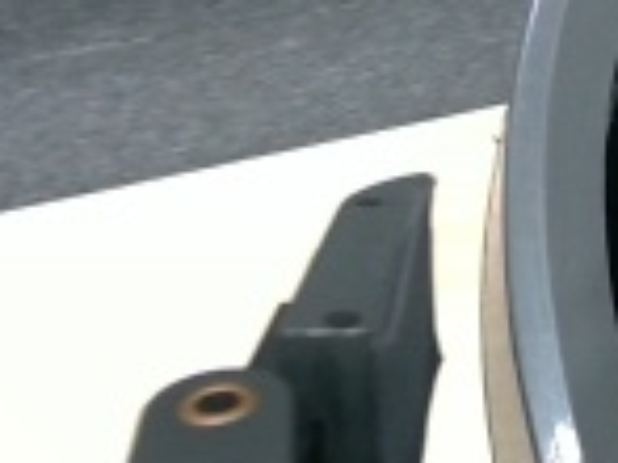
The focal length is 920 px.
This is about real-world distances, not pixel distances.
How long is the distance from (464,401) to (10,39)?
1152 millimetres

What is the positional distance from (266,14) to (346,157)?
3.158 ft

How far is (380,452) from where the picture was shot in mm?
77

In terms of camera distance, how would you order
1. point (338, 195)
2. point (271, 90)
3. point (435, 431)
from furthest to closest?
1. point (271, 90)
2. point (338, 195)
3. point (435, 431)

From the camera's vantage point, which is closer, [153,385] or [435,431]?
[435,431]

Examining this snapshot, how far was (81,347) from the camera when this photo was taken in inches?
16.05

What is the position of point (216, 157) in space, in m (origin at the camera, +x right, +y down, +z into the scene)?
(-0.112, -0.096, 1.236)

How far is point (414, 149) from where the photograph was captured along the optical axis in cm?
44.1

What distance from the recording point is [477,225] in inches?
16.38

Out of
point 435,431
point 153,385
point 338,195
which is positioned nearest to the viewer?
point 435,431

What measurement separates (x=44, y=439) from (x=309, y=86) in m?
0.942

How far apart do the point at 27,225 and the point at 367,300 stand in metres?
0.384

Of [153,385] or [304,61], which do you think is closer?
[153,385]

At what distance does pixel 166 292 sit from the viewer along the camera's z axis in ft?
1.368

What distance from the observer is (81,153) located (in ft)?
4.130

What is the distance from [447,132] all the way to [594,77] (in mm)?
357

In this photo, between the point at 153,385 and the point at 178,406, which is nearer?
the point at 178,406

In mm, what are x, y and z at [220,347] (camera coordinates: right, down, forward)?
(-34, 48, 401)

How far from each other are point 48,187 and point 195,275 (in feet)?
2.835

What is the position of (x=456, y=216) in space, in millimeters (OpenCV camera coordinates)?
(68, -7, 419)

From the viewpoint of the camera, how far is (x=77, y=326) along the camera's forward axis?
41.3 centimetres

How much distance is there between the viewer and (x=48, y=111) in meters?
1.299

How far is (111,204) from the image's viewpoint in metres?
0.443
